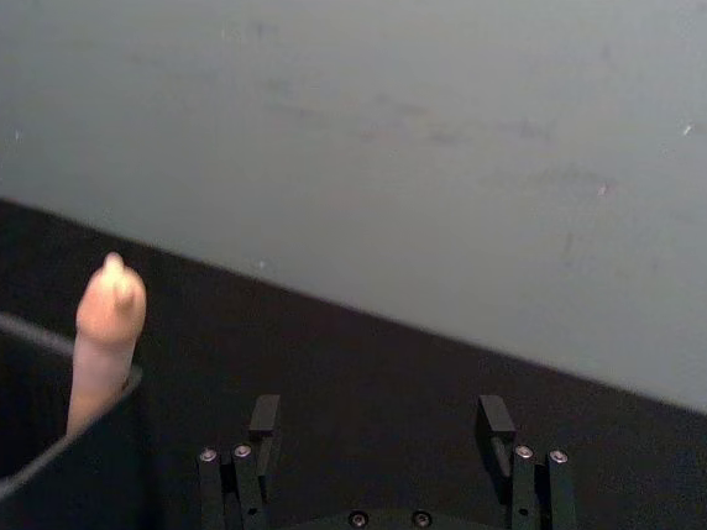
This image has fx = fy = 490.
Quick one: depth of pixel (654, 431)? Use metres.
About 0.344 meters.

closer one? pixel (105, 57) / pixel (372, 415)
Pixel (372, 415).

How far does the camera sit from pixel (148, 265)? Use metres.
About 0.447 meters.

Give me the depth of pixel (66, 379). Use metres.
About 0.161 meters.

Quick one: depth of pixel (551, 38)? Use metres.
About 0.320 meters.

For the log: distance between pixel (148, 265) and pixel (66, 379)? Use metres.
About 0.304 meters.

